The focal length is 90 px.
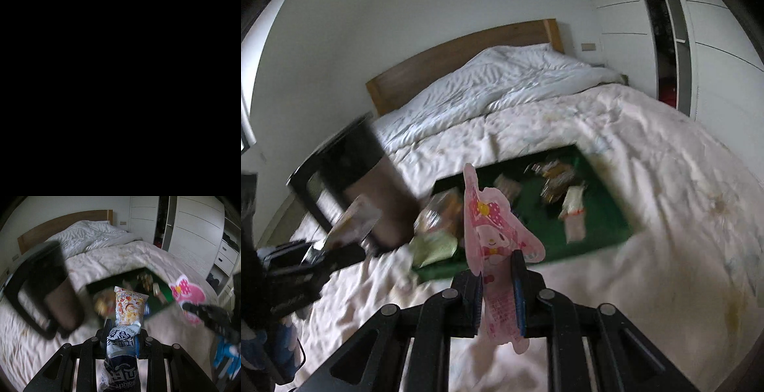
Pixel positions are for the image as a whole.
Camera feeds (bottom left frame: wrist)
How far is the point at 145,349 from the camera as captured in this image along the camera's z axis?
72mm

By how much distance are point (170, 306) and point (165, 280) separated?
0.497ft

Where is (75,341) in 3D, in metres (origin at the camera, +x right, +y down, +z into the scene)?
(-0.123, 0.118, 0.210)

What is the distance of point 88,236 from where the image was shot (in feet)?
3.126

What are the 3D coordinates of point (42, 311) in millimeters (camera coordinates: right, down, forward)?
(-159, 28, 138)

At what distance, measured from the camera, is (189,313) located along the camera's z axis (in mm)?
150

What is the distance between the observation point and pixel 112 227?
3.544 feet

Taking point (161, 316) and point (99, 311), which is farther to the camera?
point (161, 316)

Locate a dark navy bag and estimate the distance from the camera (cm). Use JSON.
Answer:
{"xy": [120, 372], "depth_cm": 5.9}

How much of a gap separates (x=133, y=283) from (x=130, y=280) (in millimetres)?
26

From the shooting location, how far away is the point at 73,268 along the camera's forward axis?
45.8cm

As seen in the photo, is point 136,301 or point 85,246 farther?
point 85,246

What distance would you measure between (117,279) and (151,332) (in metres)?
0.253

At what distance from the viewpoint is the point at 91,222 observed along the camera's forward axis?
41.18 inches

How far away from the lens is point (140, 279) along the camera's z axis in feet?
1.330

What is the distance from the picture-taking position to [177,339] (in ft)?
0.730

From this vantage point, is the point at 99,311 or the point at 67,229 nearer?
the point at 99,311

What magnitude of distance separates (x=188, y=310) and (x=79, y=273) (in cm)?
46.5
